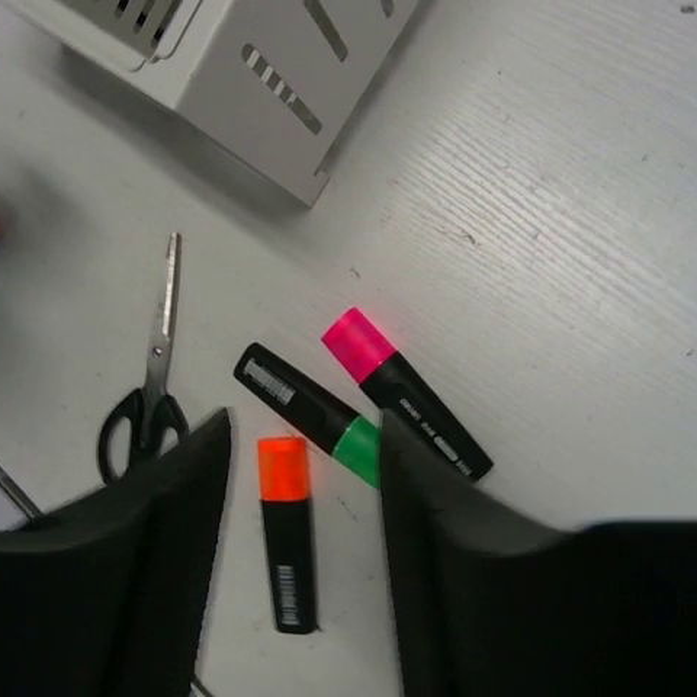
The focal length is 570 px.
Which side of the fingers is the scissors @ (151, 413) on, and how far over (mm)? left: 101
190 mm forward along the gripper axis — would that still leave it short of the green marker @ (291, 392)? No
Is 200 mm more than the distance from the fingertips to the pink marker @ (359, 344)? Yes
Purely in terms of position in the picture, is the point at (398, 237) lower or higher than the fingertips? Higher
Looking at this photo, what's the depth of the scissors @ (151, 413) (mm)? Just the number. 342
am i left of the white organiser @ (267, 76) No
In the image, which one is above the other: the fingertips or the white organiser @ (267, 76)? The white organiser @ (267, 76)
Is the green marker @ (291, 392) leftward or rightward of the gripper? left
